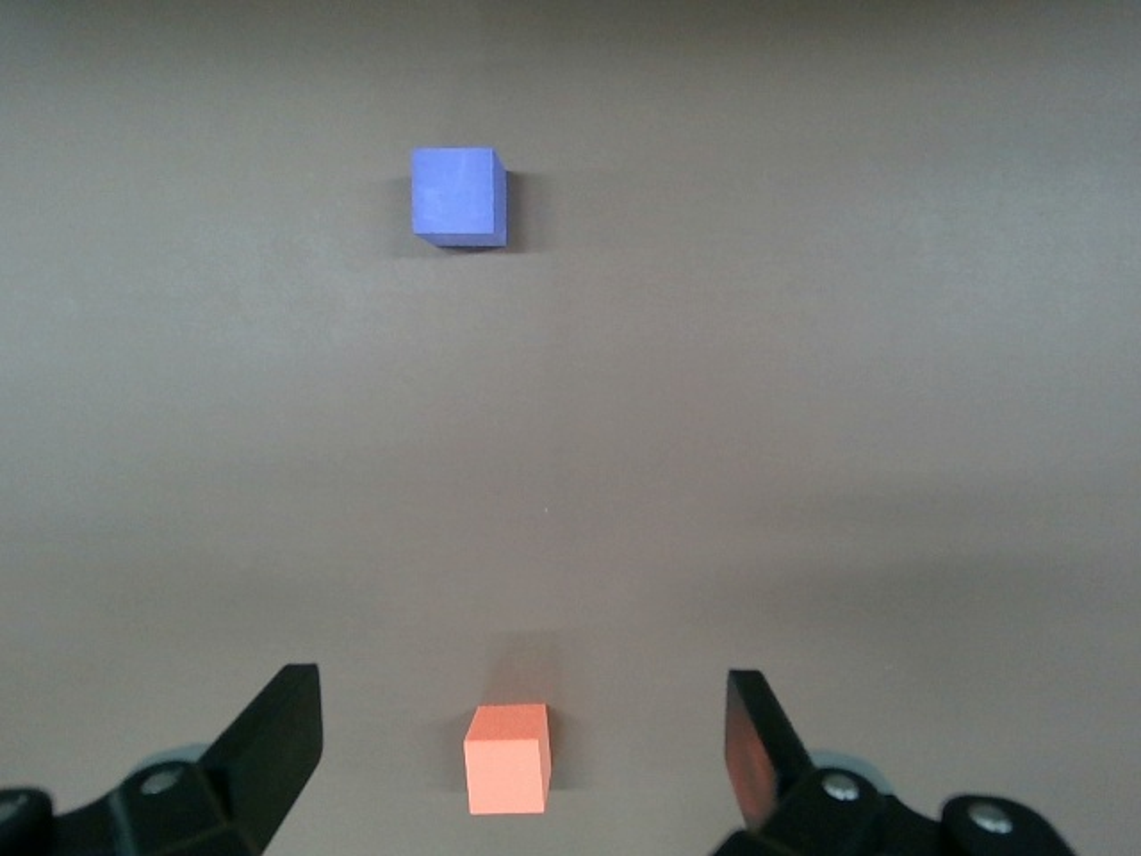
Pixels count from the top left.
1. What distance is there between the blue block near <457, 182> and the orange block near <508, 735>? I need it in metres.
0.43 metres
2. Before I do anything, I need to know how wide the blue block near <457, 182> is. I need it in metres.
0.07 metres
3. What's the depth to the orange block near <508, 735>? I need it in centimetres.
56 centimetres
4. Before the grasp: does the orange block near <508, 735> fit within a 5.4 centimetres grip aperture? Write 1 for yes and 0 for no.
0
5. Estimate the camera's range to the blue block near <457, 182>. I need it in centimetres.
50 centimetres
